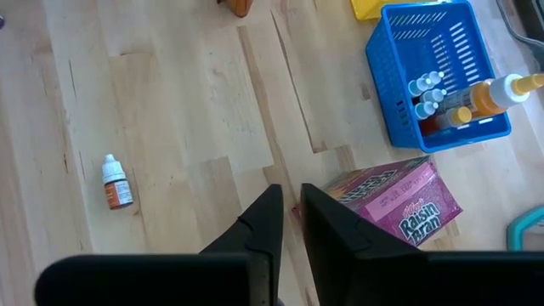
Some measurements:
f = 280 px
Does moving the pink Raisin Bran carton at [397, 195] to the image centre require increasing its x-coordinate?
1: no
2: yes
1: no
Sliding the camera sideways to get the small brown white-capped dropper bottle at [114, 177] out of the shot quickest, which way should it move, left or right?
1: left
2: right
2: right
